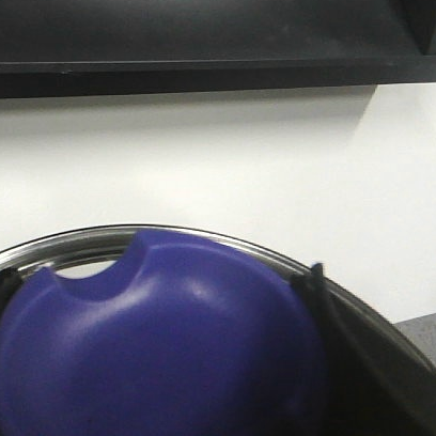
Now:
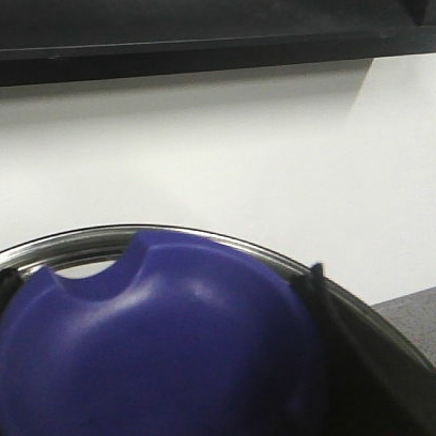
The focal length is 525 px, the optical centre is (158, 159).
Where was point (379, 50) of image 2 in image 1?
[385, 77]
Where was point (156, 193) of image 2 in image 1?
[158, 210]
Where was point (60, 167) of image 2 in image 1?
[64, 179]
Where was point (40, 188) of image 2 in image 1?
[42, 200]
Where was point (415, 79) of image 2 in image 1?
[418, 107]
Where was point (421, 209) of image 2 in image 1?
[420, 236]
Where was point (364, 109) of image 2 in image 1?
[367, 134]
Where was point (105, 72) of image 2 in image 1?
[114, 87]
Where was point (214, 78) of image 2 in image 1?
[220, 97]
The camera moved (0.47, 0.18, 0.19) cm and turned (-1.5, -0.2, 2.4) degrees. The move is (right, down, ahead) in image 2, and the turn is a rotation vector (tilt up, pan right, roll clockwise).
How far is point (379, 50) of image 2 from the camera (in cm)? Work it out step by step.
In image 1: (385, 77)
Lens distortion: small
Without the rotation = (385, 77) rotated by (1.5, 0.2, -2.4) degrees = (384, 53)
Parallax in x = 384 - 379 = 5 px, too small to triangulate
Estimated depth ≈ 40.9 cm
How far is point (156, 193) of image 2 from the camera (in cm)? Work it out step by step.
In image 1: (158, 210)
Lens distortion: small
Without the rotation = (158, 210) rotated by (1.5, 0.2, -2.4) degrees = (162, 196)
Parallax in x = 162 - 156 = 6 px, too small to triangulate
Estimated depth ≈ 44.6 cm
